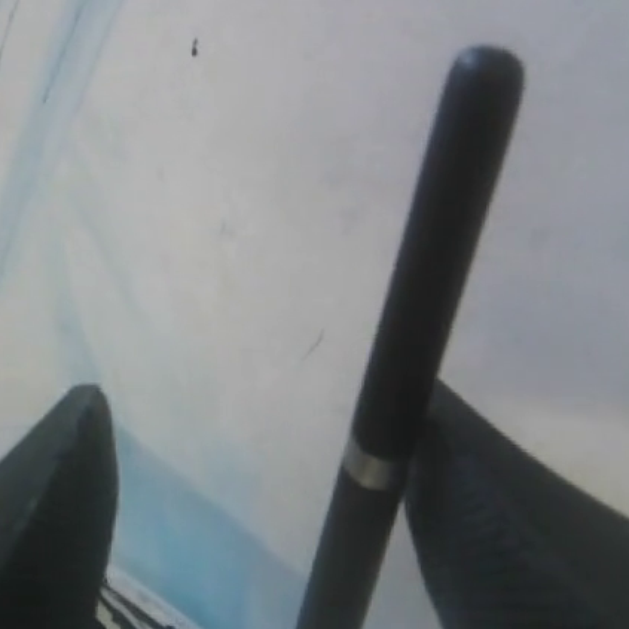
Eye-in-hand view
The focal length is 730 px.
> do i go right to grab the brush?
Yes
> I'd like to know the vertical offset, gripper frame, from my fingers' line to the brush. Give it in centimeters.
Up 3.5cm
